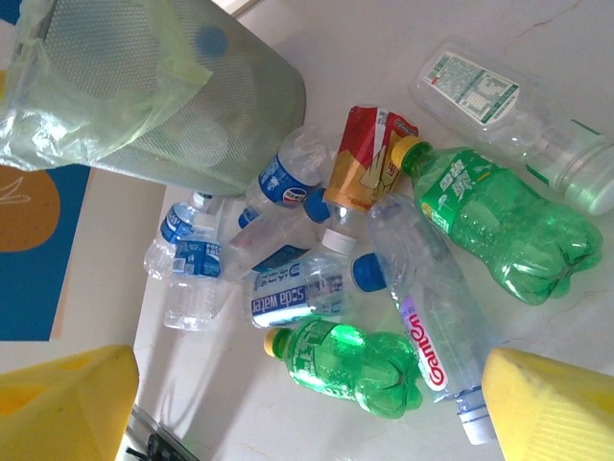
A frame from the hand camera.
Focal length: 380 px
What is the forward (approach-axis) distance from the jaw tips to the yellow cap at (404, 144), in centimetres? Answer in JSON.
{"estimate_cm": 24.1}

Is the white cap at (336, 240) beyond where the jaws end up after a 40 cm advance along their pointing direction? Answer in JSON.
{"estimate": false}

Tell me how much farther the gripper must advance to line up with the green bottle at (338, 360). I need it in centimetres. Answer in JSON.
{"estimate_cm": 15.1}

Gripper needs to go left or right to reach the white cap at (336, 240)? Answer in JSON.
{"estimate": "right"}

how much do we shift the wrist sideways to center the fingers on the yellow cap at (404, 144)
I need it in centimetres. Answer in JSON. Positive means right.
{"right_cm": 7.8}

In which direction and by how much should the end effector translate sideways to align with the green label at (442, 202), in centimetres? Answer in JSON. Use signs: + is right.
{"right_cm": 9.1}

